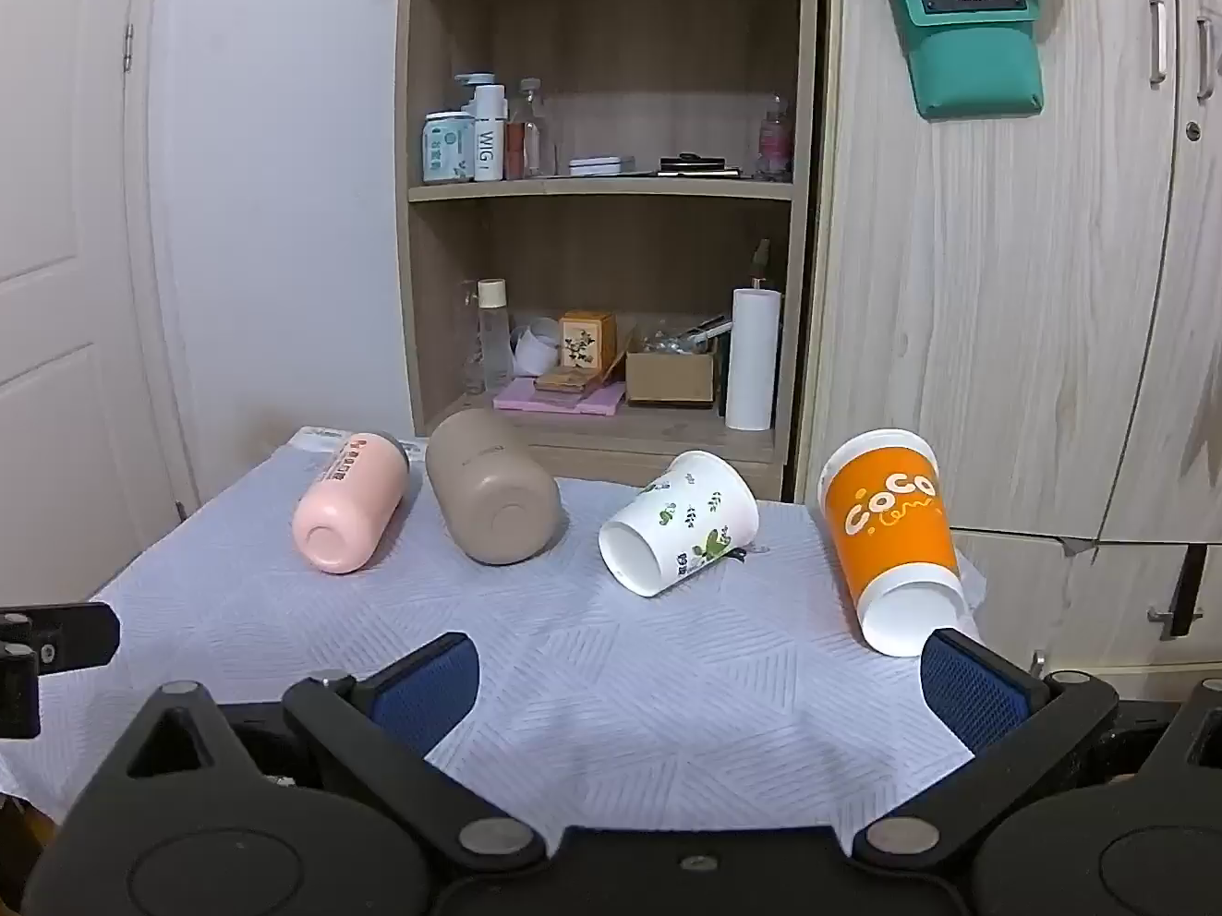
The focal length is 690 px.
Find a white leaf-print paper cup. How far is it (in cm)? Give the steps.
Pixel: (678, 535)
Edge pixels: (614, 575), (742, 479)
Apparent size = sqrt((742 - 614)^2 + (575 - 479)^2) = 160 px
True size: about 10.1 cm
Distance from the camera = focal length * true size / apparent size = 690 * 10.1 / 160 = 43.6 cm
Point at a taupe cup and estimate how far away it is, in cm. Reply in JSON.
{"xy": [492, 498], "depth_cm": 41.2}
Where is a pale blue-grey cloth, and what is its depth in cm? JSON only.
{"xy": [613, 655], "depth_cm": 36.9}
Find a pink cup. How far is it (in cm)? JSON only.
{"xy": [350, 502], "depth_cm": 39.9}
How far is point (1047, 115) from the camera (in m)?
0.567
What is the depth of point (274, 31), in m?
0.943
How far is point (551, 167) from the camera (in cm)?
94.4
